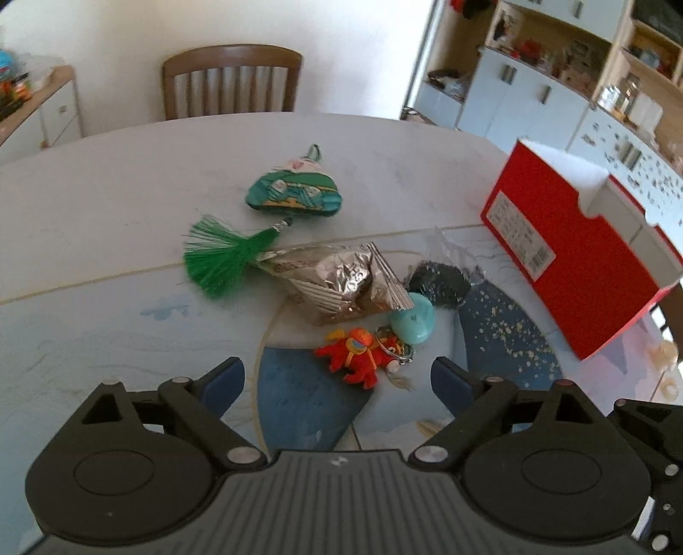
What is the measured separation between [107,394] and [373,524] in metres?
0.086

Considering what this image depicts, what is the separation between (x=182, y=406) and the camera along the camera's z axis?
81 millimetres

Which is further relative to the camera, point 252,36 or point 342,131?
point 252,36

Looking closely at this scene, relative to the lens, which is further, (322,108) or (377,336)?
(322,108)

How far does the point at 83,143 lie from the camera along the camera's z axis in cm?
33.0

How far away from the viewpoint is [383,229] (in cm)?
30.1

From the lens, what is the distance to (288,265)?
20.4 centimetres

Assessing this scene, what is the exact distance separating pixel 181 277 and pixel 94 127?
3.510 ft

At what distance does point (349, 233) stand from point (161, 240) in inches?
6.54

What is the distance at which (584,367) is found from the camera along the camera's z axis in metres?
0.235

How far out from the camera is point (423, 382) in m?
0.203

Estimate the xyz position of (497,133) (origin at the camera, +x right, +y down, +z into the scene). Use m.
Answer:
(1.214, -1.161, 2.041)

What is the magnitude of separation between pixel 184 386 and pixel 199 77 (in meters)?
1.066

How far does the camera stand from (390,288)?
19.7 cm

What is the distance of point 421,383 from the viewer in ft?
0.664

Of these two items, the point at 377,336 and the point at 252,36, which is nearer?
the point at 377,336

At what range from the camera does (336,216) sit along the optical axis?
0.987 feet

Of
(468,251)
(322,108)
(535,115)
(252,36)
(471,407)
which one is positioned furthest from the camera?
(535,115)

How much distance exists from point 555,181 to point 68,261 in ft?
1.482

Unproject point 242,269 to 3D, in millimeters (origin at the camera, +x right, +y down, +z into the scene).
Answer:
(-73, -12, 236)

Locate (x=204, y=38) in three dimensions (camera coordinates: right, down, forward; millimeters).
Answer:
(-435, -798, 740)

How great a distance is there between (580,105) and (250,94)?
6.336 feet

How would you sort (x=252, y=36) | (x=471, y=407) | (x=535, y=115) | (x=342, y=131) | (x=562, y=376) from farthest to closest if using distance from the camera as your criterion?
(x=535, y=115), (x=252, y=36), (x=342, y=131), (x=562, y=376), (x=471, y=407)
